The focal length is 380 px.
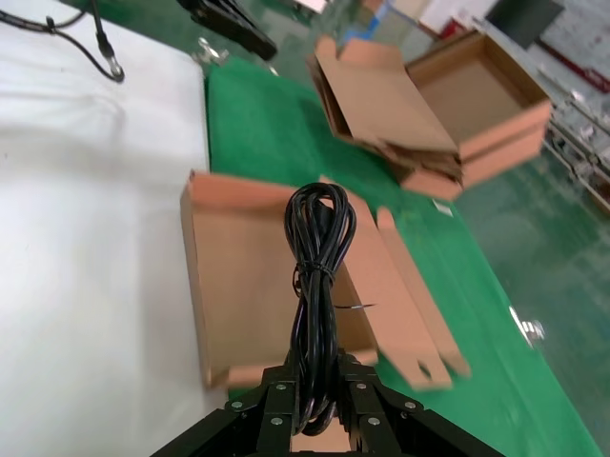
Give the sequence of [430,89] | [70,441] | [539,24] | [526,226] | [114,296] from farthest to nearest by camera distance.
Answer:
[539,24], [526,226], [430,89], [114,296], [70,441]

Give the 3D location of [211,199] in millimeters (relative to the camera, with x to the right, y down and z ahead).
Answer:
(-128, -42, 499)

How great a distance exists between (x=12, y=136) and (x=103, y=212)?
0.138 metres

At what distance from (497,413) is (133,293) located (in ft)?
1.643

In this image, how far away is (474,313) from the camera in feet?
2.130

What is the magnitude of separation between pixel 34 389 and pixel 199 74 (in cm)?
59.9

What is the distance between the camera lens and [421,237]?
2.387 ft

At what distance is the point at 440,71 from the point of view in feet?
2.766

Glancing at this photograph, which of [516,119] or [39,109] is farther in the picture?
[516,119]

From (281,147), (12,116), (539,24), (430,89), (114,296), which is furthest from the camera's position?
(539,24)

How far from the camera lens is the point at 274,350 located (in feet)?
1.330

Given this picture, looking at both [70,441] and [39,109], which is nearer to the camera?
[70,441]

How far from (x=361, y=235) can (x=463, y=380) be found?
0.257 metres

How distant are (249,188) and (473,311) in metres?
0.444

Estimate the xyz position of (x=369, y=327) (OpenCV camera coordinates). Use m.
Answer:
(0.074, 0.115, 0.443)

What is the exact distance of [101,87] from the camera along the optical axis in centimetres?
55.5

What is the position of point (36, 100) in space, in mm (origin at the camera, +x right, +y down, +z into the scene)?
(-349, -168, 476)

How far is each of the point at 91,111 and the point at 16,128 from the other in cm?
10.0

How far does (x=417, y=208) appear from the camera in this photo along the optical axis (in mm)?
800

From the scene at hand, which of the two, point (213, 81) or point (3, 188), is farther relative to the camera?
point (213, 81)

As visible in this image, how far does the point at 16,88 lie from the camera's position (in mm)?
470

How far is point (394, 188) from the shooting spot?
0.802m

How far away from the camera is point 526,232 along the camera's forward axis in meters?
2.375
